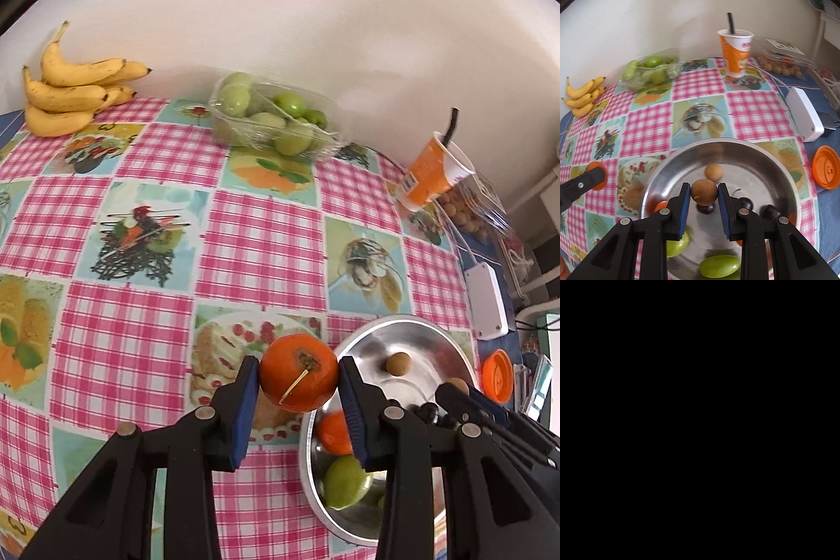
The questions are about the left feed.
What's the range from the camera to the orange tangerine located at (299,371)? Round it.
roughly 10 cm
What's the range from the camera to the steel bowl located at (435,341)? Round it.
roughly 25 cm
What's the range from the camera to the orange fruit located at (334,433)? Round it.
roughly 17 cm
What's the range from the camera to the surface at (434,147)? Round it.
roughly 28 cm
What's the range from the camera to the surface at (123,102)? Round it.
roughly 29 cm
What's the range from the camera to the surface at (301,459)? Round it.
roughly 16 cm
